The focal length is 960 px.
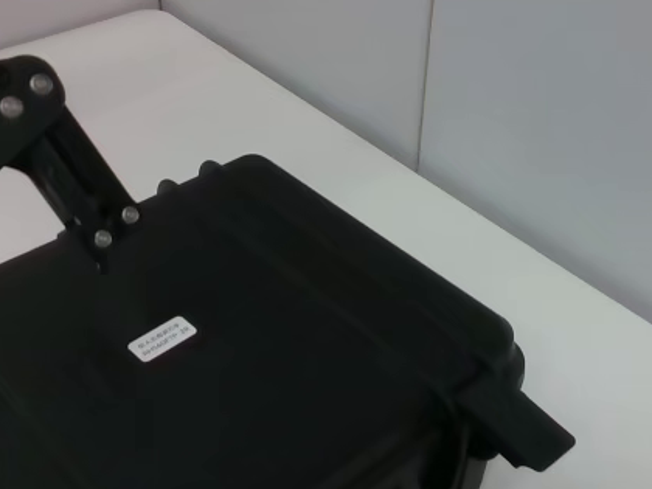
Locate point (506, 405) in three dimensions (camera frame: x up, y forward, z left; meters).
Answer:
(-0.068, 0.414, -0.076)

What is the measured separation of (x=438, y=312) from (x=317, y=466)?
106 mm

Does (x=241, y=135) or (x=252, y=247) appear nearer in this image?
(x=252, y=247)

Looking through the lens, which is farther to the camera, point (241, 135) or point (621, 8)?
point (241, 135)

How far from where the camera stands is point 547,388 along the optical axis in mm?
561

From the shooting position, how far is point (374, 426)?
40.5cm

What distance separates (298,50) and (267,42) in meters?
0.050

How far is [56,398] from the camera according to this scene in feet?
1.357

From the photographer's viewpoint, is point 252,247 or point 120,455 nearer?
point 120,455

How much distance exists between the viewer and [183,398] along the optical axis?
414mm

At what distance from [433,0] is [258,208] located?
0.249 metres

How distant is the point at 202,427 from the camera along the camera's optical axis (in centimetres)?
40.1

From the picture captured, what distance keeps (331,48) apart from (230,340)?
1.391 feet

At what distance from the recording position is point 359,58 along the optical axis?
0.779 m

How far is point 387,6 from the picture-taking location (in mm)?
724

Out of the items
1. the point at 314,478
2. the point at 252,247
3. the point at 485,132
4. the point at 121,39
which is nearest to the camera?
the point at 314,478

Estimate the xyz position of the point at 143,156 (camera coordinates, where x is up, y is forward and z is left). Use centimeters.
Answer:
(7.3, 78.4, 15.0)

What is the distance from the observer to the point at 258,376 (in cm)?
42.3

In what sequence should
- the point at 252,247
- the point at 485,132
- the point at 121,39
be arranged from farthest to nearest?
the point at 121,39 → the point at 485,132 → the point at 252,247

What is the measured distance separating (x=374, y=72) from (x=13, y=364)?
1.408 ft

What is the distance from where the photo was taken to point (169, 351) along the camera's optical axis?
1.429 ft

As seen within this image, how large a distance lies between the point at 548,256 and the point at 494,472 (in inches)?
8.65

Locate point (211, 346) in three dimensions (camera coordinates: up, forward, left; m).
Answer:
(-0.047, 0.437, 0.052)
